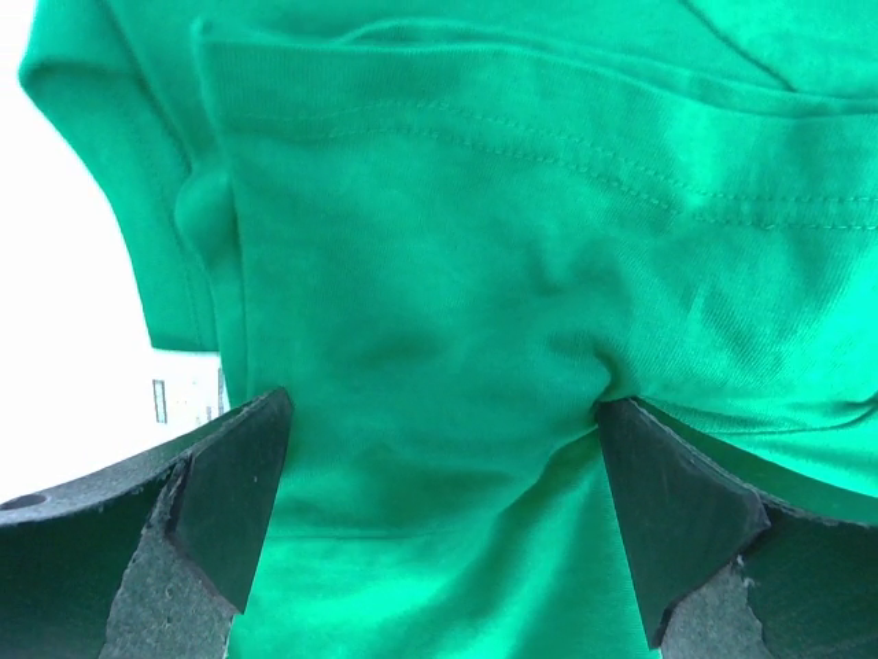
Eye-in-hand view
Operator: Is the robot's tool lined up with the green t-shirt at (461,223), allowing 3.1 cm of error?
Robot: No.
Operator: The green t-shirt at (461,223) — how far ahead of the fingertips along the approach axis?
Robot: Approx. 0.020 m.
